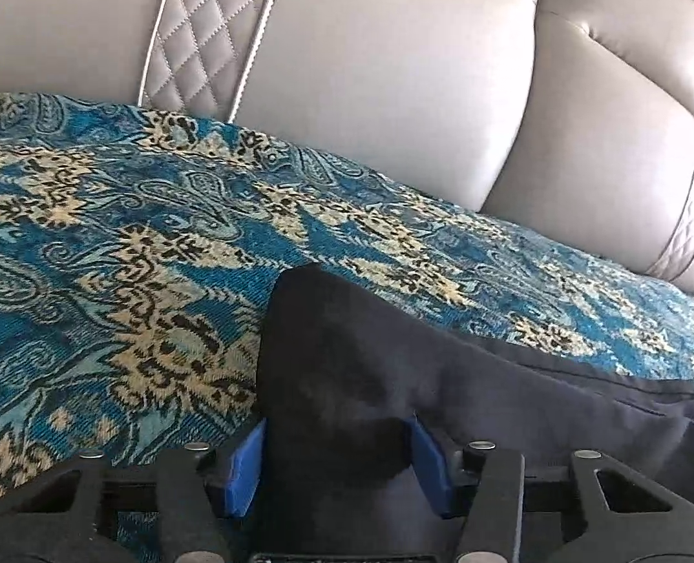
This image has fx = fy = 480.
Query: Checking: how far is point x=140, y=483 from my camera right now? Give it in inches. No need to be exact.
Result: Around 3 inches
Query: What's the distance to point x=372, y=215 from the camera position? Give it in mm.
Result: Around 371 millimetres
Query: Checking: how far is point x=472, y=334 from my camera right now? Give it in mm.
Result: Around 265 millimetres
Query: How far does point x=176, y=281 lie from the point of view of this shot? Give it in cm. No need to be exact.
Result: Around 24 centimetres
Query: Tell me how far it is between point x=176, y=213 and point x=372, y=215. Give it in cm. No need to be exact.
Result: Around 15 centimetres
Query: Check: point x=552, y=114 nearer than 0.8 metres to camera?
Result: Yes
